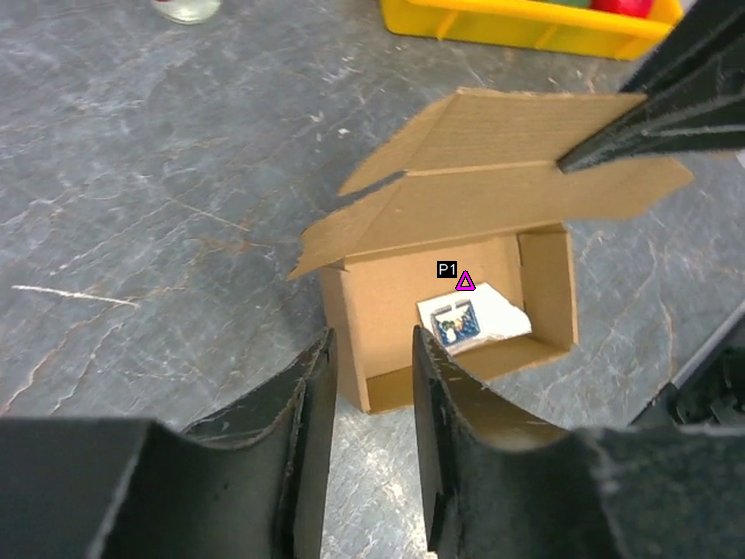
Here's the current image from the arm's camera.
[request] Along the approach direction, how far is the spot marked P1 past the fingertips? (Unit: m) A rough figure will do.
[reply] 0.16 m
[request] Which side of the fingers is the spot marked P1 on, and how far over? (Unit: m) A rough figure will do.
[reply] 0.07 m to the right
